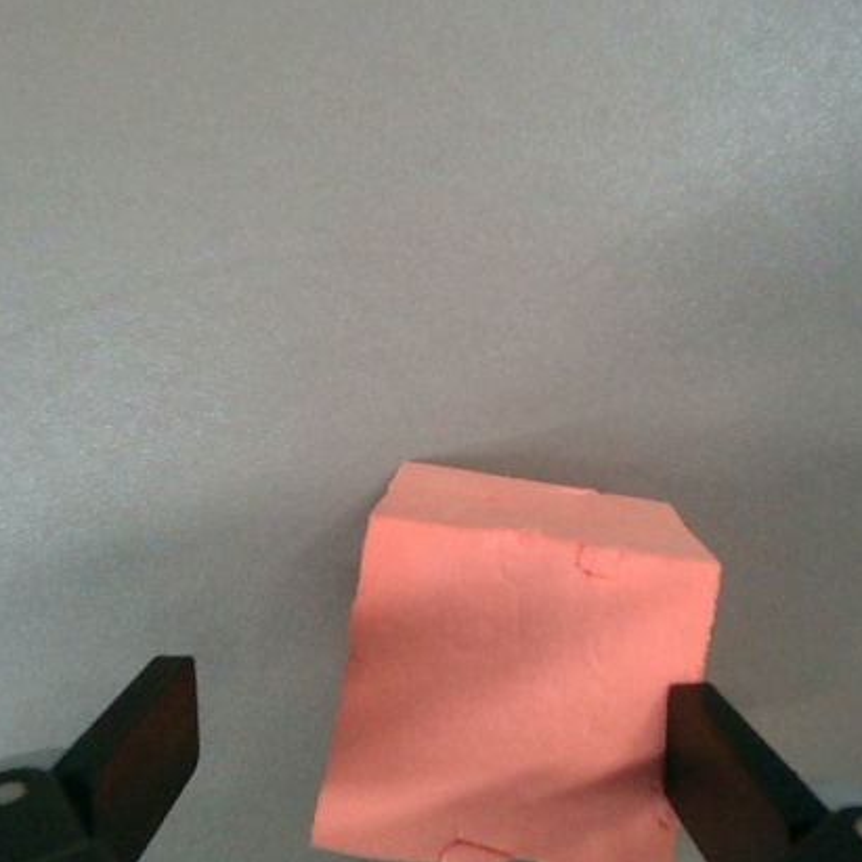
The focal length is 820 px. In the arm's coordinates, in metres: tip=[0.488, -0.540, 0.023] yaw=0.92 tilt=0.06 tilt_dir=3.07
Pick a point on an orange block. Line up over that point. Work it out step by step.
Orange block: at (523, 688)
Where the gripper would land: (438, 710)
Offset right in the picture ≈ 0.017 m
Offset up in the picture ≈ 0.016 m
Picture right, in the arm's axes = (cos(yaw), sin(yaw)) = (cos(0.92), sin(0.92)) = (0.606, 0.796)
Picture up, in the arm's axes = (-sin(yaw), cos(yaw)) = (-0.796, 0.606)
Move = offset right × picture right + offset up × picture up = 0.017 × (0.606, 0.796) + 0.016 × (-0.796, 0.606) = (-0.002, 0.023) m
New position = tip + move = (0.488, -0.540) + (-0.002, 0.023) = (0.486, -0.517) m
Length of the move = √((-0.002)² + 0.023²) = 0.023 m
Lined up to begin with (within 0.02 m)? 0.023 ≥ 0.02, so no
